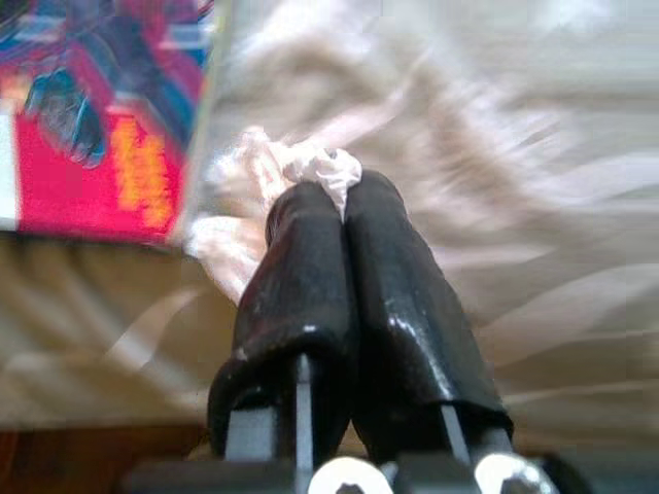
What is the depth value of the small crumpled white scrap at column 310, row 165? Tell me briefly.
Somewhere near 11 cm.

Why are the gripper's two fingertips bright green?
They aren't green; they're black.

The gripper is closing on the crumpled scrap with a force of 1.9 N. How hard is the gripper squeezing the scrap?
1.9 N

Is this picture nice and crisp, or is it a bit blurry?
It's rather blurry, with the background fabric and the colourful item looking smeared.

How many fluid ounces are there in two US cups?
16 fluid ounces

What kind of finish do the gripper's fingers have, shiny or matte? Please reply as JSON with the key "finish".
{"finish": "shiny"}

